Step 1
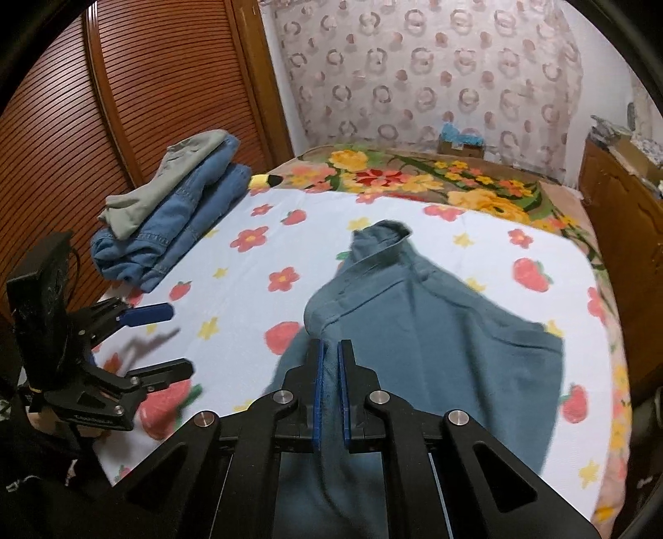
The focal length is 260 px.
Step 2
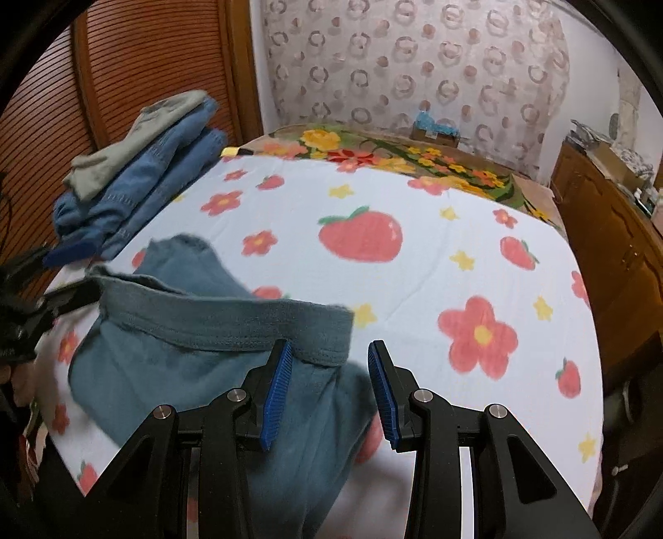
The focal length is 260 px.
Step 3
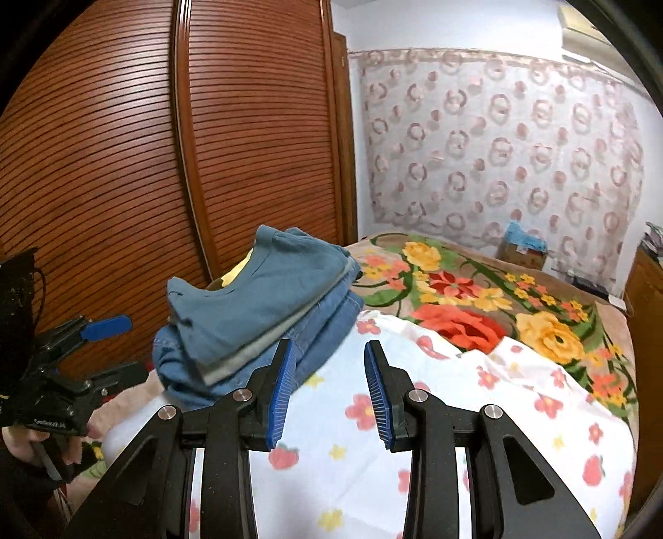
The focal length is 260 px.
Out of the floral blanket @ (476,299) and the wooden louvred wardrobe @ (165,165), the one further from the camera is the floral blanket.
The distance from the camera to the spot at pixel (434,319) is 32 in.
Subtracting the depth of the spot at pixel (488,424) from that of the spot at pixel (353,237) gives 62 in.
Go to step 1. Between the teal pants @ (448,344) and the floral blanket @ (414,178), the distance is 39 in.
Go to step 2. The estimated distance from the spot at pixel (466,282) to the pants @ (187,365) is 9 in.
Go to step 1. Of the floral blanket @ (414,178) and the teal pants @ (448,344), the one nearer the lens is the teal pants.
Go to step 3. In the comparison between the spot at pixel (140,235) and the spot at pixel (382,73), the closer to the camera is the spot at pixel (140,235).
